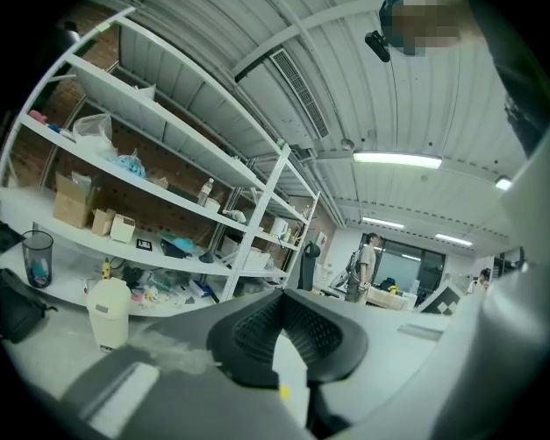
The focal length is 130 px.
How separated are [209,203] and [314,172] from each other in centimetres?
205.3

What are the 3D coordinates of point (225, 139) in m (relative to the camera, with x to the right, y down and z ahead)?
(-0.567, -0.912, 1.320)

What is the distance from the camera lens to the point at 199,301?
101.1 cm

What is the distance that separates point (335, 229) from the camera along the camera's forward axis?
15.686ft

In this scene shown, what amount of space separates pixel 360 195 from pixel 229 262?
320.6cm

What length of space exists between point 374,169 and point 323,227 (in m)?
2.246

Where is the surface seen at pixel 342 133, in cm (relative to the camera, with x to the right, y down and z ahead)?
(100.5, -129.8, 165.0)

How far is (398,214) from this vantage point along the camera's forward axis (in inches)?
98.36

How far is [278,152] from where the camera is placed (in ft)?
3.997

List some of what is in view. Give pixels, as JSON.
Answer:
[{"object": "thin white plate", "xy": [293, 368]}]

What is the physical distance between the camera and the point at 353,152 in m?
1.493

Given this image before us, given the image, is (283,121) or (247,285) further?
(283,121)

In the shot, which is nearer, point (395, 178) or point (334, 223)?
point (395, 178)

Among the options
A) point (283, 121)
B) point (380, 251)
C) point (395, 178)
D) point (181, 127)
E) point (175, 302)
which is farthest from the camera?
point (380, 251)

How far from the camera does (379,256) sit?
3.801 meters

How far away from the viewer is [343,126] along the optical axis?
153.4 cm

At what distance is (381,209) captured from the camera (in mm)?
2777

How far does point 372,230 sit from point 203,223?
16.516ft
